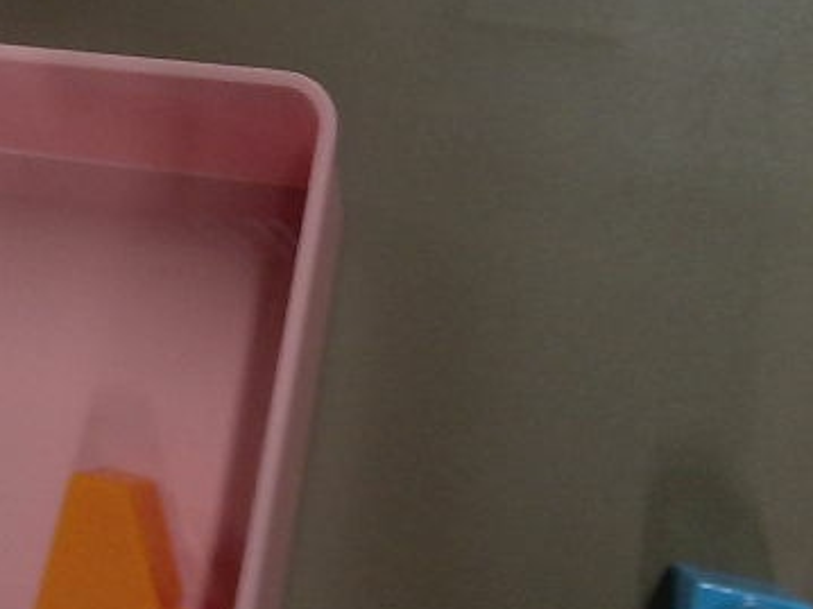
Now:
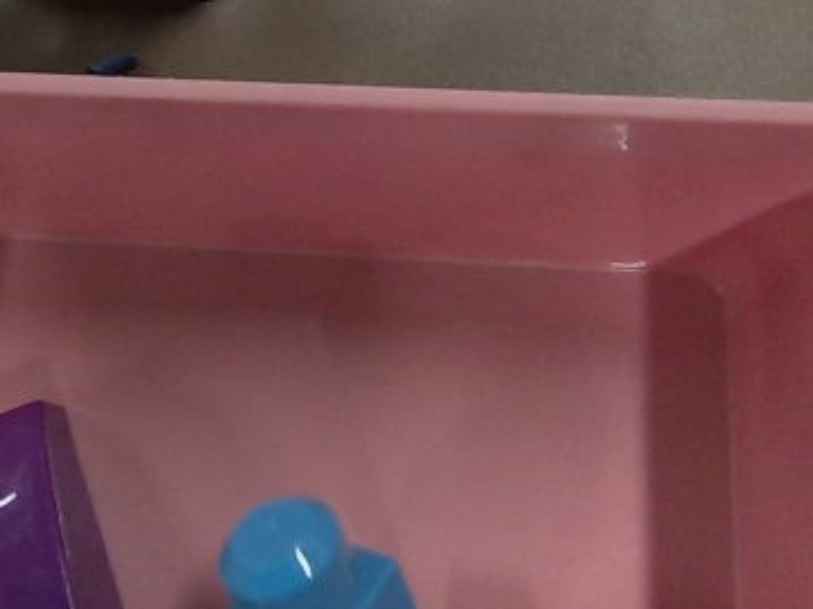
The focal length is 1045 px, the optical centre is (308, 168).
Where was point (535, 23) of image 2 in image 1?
out of view
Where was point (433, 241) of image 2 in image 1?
[110, 151]
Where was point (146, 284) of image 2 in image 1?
out of view
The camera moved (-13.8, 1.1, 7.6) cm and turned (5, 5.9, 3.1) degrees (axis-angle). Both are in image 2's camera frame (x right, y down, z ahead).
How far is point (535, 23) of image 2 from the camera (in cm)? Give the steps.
Same point in image 1: out of view, so can't triangulate
Depth: about 31.0 cm
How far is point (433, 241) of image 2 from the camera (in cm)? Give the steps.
Same point in image 1: (110, 151)
Lens distortion: small
With the camera's turn undone = (110, 151) rotated by (-5, -5.9, -3.1) degrees = (-3, 257)
Parallax in x = -3 - 433 = -436 px
Pixels from centre = -3 - 308 = -311 px
Depth = (focal length * move right - pixels from centre * move ahead) / parallax = (1045 * (-13.8) - (-311) * 7.6) / (-436) = (-14421 - (-2363.6)) / (-436) = -12057.4 / (-436) = 27.7 cm
